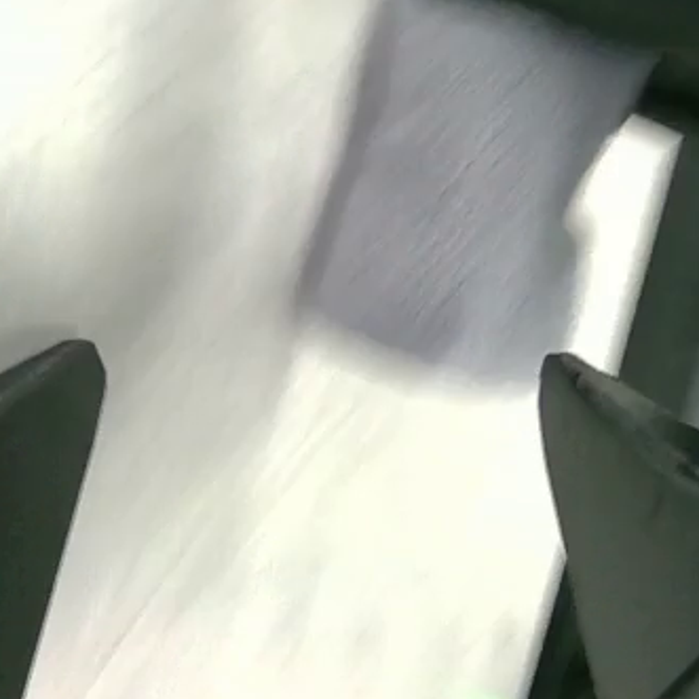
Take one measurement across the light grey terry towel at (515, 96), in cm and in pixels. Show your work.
True size ≈ 6.0 cm
Endpoints: (366, 51), (614, 127)
Size in pixels = √((614 − 366)² + (127 − 51)²) = 259 px
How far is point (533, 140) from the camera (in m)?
0.172
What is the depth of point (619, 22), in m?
0.154
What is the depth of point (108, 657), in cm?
17.4
